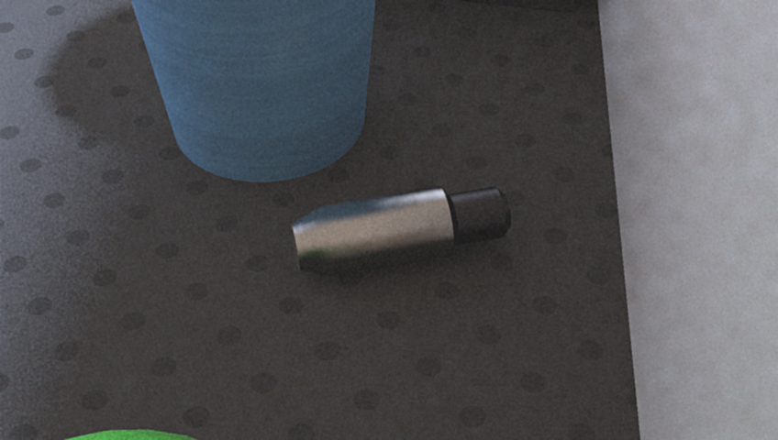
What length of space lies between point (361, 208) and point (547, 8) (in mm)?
109

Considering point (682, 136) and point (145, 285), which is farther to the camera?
point (145, 285)

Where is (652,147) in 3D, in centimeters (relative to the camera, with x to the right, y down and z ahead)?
(5.0, -1.4, 22.2)

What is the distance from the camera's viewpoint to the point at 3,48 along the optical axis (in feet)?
1.035

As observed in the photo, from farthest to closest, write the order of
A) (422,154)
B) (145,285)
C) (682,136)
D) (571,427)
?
(422,154) > (145,285) > (571,427) > (682,136)

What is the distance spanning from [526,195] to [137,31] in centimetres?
12.2

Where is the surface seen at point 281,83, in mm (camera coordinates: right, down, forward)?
(-23, -30, 252)

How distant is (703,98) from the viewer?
176mm

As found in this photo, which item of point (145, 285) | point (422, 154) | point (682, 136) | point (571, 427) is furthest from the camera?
point (422, 154)

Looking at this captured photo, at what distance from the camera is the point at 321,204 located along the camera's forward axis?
0.883 ft

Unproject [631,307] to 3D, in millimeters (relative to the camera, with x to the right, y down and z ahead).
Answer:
(50, 18, 240)

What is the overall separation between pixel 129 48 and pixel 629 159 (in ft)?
0.466

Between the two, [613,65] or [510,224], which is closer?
[510,224]

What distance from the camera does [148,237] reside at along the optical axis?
262 mm

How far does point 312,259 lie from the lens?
0.244 metres

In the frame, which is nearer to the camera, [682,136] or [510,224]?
[682,136]

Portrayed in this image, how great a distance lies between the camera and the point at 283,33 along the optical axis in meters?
0.242

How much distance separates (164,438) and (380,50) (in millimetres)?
174

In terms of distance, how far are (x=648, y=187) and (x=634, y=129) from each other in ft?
0.083

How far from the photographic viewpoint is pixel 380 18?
323 mm

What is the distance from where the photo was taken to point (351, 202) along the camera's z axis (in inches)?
9.78

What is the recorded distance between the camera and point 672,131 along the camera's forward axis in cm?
20.2

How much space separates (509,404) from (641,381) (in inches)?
1.02
